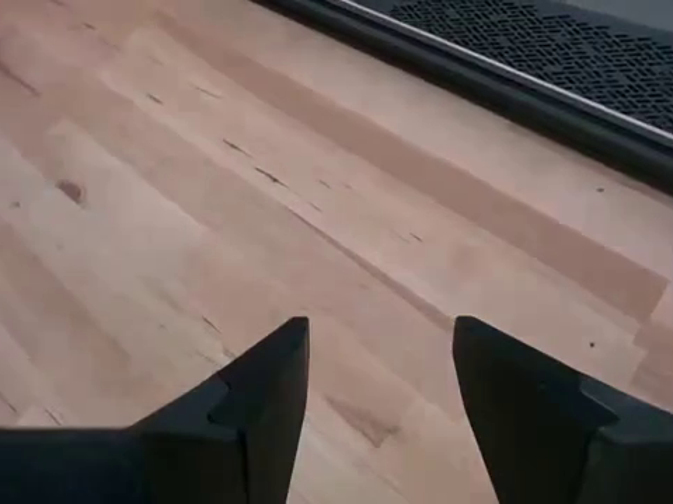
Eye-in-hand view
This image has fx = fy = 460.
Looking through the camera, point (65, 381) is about 10.6in away.
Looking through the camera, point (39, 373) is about 10.8in away.
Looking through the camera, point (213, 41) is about 15.2in away.
